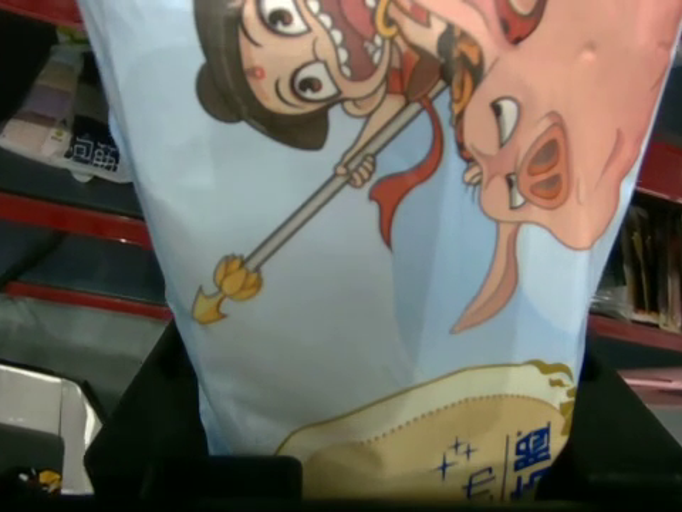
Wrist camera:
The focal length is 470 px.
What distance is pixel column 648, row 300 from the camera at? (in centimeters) 83.7 centimeters
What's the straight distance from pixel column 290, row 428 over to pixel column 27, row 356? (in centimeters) 110.3 centimeters
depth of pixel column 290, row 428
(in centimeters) 7.1 centimeters
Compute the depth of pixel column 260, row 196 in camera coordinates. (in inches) 2.3 inches
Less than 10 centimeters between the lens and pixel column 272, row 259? yes
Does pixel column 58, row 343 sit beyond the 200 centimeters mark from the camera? no
